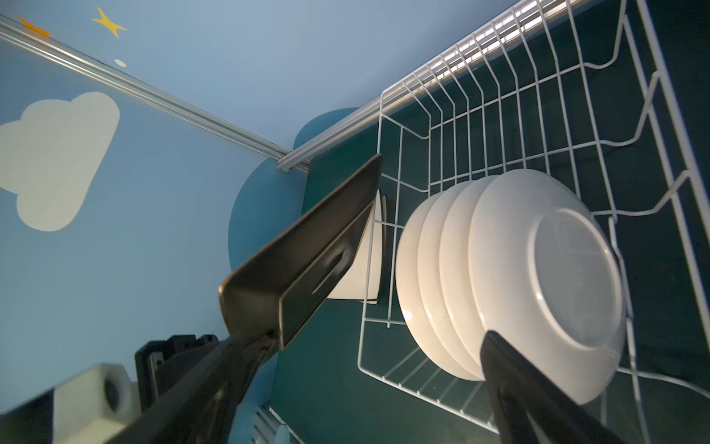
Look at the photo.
depth offset the spot at pixel (274, 152) relative to the spot at pixel (145, 325) ... 27.0 centimetres
depth offset the spot at pixel (272, 430) relative to the spot at pixel (647, 304) ... 40.6 centimetres
depth offset the spot at pixel (235, 185) relative to the spot at pixel (234, 37) ... 29.4 centimetres
the spot at pixel (409, 261) depth ... 25.2 centimetres
